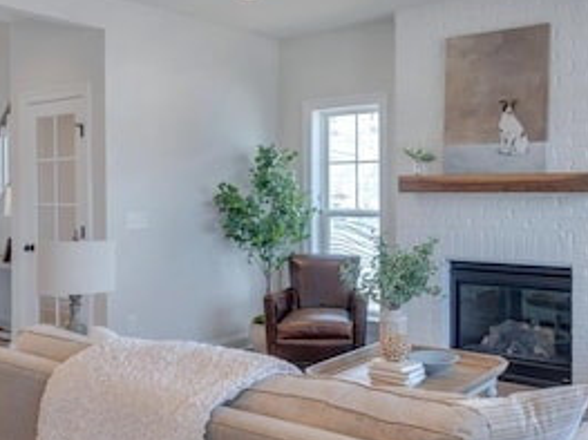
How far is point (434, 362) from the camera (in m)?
3.373
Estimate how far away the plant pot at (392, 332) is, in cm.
323.8
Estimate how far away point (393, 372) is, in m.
3.104
